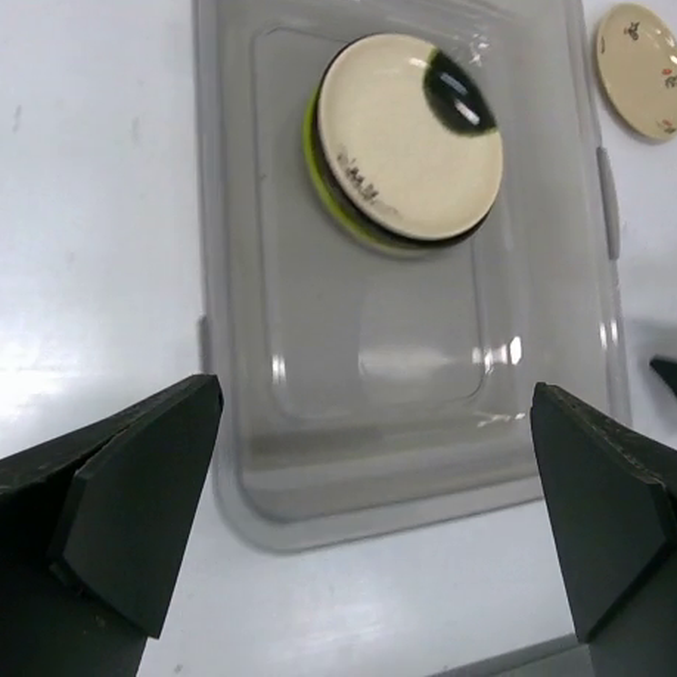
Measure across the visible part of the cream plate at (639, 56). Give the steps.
True span ≈ 15.2 cm
Edge pixels: (613, 9), (676, 134)
Span in pixels = √((676 − 613)² + (134 − 9)²) = 140 px
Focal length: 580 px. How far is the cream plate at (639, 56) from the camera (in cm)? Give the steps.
Depth = focal length × true span / span in pixels = 580 × 15.2 / 140 = 63.0 cm
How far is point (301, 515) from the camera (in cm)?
30.9
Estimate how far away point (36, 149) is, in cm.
33.9
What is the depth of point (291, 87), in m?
0.43
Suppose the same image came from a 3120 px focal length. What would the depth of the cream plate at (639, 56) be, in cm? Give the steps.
Depth = focal length × true span / span in pixels = 3120 × 15.2 / 140 = 338.7 cm
